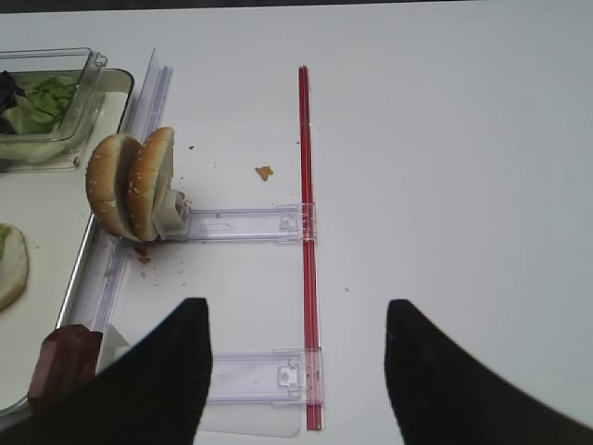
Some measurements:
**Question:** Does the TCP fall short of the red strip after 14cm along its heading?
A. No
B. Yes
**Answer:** B

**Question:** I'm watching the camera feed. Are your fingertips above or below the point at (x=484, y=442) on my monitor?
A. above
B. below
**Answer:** A

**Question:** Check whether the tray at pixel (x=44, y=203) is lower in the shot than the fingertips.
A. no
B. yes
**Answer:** A

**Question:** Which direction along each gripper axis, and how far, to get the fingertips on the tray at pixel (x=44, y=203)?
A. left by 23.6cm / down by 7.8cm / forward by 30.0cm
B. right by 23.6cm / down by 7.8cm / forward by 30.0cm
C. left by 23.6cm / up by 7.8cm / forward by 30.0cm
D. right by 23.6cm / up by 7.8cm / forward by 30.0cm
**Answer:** A

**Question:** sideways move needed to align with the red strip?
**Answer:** right by 1.1cm

